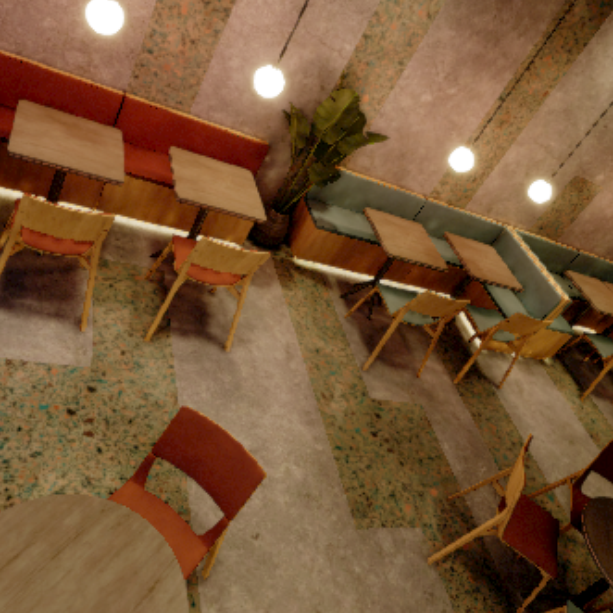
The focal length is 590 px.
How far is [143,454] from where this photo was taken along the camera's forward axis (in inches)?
129

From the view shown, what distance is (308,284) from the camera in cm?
520

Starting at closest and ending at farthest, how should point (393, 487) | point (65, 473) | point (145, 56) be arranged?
point (65, 473), point (393, 487), point (145, 56)

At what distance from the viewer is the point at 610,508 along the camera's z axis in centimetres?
354

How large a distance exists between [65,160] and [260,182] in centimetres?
205

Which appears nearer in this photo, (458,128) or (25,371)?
(25,371)

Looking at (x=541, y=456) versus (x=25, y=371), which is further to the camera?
(x=541, y=456)

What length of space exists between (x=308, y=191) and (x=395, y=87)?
46.7 inches

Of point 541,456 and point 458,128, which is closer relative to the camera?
point 541,456

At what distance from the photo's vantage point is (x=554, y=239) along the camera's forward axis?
6.79 meters

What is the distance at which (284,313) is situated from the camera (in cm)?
473

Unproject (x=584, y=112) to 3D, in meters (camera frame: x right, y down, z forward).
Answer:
(2.72, -1.91, 5.56)

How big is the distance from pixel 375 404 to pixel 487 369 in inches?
65.4

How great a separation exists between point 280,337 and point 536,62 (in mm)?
3321

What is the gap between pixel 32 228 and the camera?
10.5 feet

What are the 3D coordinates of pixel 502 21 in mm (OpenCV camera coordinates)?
(1629, -2374, 4688)

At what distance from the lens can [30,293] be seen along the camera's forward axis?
3.70 metres

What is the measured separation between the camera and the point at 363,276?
226 inches

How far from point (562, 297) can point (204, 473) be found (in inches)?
168

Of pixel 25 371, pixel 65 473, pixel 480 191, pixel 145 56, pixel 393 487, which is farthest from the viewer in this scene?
pixel 480 191

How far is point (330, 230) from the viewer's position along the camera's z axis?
5187 millimetres

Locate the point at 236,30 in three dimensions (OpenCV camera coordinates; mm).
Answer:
(-515, -2045, 4262)

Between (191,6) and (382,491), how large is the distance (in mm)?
3549
